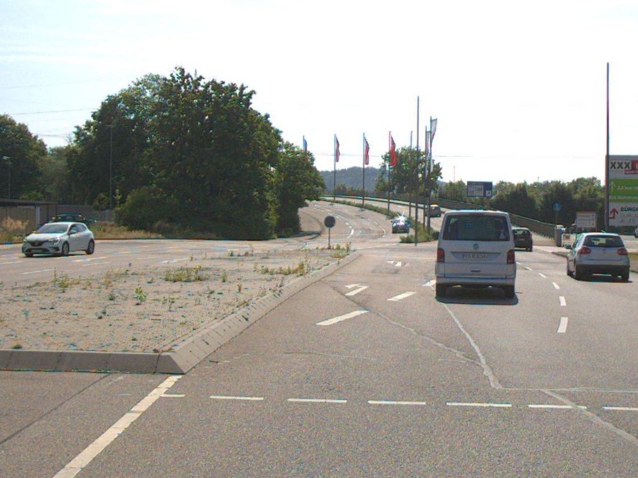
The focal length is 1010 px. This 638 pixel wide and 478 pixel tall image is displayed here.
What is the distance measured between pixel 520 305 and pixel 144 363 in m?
11.4

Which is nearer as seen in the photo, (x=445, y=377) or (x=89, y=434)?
(x=89, y=434)

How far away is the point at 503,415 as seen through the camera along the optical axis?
831 centimetres

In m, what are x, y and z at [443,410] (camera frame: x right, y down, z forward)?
(1.05, 1.38, 8.44)

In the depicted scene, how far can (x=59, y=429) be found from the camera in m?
7.56

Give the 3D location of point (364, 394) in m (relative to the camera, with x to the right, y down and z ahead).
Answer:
(0.42, 1.35, 9.18)

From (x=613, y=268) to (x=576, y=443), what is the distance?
2486 centimetres

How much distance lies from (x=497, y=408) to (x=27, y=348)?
5.09 meters

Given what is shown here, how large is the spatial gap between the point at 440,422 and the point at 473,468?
5.06 feet

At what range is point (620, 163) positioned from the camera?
62424 mm

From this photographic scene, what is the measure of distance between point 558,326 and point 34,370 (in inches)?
344

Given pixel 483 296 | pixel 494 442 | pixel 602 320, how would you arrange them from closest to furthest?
pixel 494 442 < pixel 602 320 < pixel 483 296

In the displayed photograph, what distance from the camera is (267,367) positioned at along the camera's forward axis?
35.6 feet

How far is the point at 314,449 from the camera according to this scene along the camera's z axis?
6981 millimetres

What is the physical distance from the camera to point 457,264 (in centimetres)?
2211

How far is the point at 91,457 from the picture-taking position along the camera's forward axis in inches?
263

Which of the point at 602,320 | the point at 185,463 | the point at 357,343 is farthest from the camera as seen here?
the point at 602,320

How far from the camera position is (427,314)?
18.3m

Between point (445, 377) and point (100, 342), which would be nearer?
point (445, 377)

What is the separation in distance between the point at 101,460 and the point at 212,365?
14.2ft

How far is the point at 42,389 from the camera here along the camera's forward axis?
9159 millimetres

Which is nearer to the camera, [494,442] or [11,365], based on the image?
[494,442]

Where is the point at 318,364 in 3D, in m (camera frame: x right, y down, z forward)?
(0.00, 1.33, 11.29)
